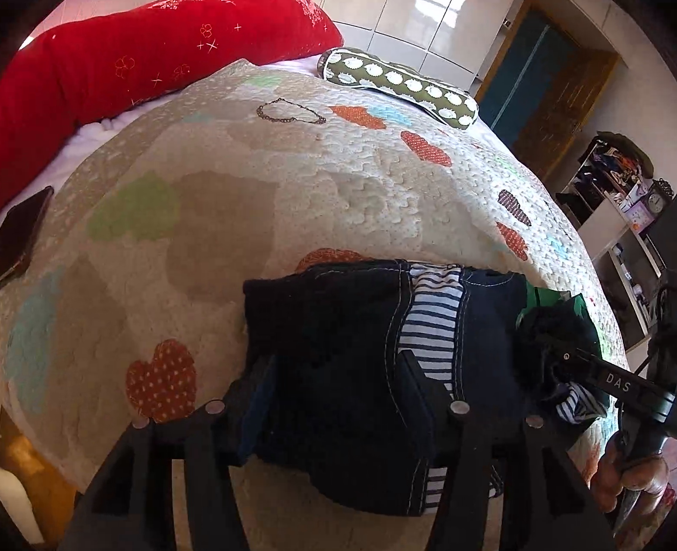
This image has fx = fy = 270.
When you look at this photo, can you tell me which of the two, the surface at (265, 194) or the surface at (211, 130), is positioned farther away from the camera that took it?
I think the surface at (211, 130).
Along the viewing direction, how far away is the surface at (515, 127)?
Around 2302 millimetres.
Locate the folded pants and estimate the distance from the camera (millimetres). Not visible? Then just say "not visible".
(340, 341), 135 millimetres
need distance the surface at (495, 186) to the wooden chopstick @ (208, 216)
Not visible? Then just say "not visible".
not visible
